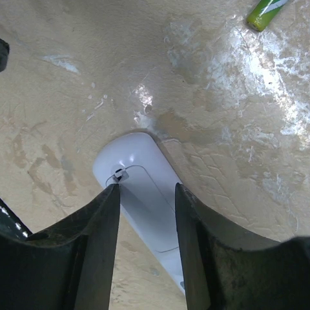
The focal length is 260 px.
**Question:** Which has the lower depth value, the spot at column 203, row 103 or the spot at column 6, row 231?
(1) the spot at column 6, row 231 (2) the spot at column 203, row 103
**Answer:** (2)

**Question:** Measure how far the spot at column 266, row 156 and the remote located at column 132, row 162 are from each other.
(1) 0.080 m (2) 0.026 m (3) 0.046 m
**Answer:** (1)

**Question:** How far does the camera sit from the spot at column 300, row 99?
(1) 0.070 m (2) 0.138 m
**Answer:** (2)

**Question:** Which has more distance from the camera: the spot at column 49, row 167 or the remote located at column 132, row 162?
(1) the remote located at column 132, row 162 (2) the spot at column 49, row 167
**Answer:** (2)

